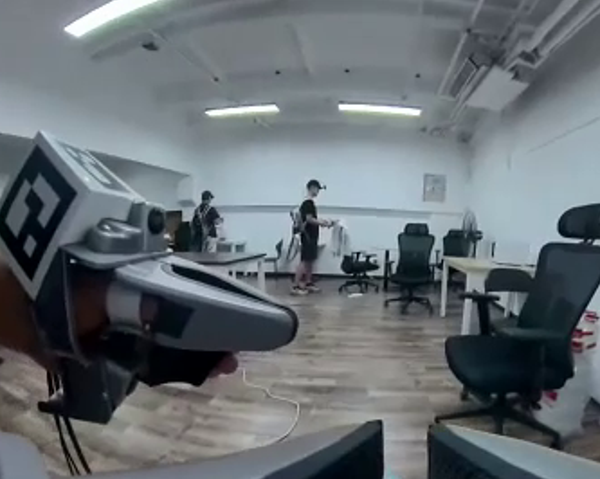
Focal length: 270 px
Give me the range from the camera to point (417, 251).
3.33 metres
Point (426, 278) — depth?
3.12 metres
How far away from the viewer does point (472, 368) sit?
0.83 metres
